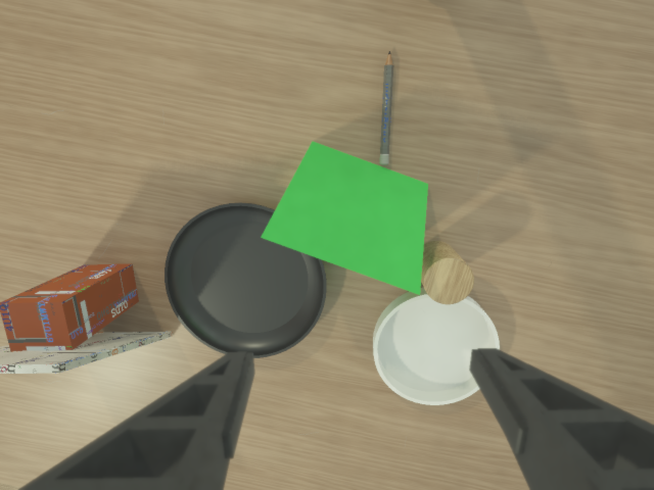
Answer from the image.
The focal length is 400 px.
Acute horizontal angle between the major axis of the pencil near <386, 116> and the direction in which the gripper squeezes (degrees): 88°
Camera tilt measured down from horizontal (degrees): 75°
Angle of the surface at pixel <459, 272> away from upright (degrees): 90°
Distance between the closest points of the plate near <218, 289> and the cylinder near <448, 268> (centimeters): 9.8 cm
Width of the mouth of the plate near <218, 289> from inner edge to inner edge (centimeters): 17.7 cm
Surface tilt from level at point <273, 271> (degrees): 0°
